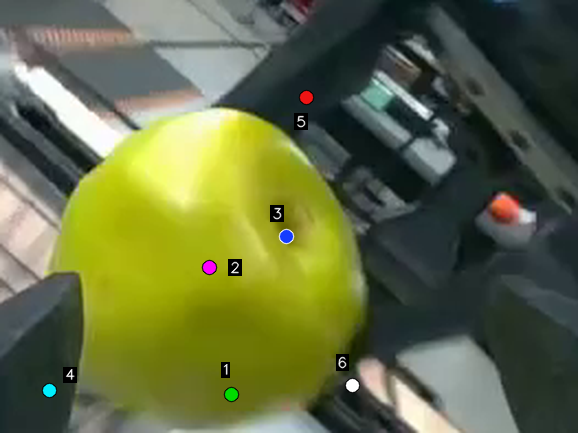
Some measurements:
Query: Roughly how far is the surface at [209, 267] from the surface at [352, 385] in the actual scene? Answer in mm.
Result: 483
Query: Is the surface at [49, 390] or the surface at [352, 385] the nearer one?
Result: surface at [49, 390]
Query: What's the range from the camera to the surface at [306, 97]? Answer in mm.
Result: 212
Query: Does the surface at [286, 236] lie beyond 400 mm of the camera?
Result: no
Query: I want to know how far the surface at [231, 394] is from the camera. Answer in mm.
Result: 158
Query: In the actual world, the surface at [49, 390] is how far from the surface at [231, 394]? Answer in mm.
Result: 73
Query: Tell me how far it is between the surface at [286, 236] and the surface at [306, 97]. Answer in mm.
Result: 60
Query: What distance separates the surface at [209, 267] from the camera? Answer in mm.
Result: 151
